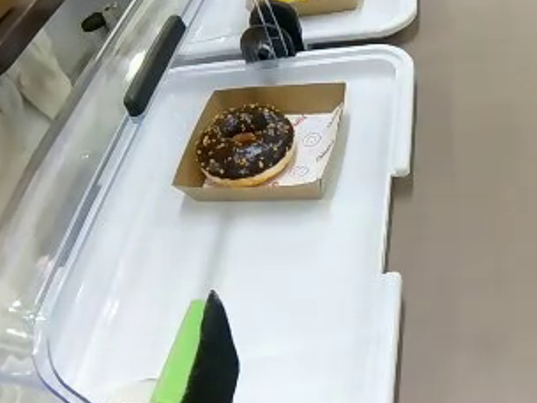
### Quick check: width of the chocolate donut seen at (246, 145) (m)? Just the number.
0.090

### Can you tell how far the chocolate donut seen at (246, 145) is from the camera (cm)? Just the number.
57.4

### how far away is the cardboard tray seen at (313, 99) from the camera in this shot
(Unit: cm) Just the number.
62.4

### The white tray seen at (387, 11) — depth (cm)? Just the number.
72.9

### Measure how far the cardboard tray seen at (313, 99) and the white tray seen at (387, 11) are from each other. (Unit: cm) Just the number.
16.7

